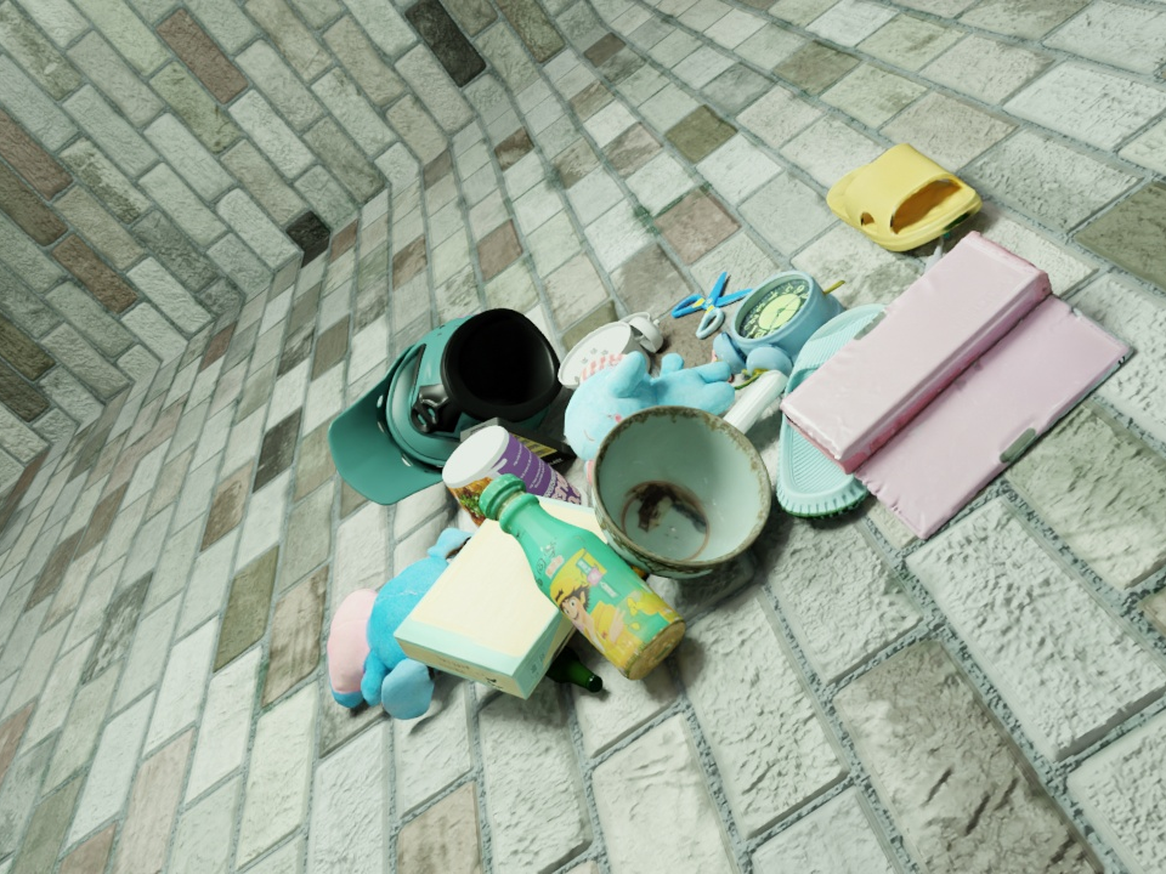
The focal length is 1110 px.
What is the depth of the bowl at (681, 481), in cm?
98.9
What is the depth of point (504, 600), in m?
1.002
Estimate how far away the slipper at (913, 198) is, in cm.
121.8
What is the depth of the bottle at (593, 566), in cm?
94.9
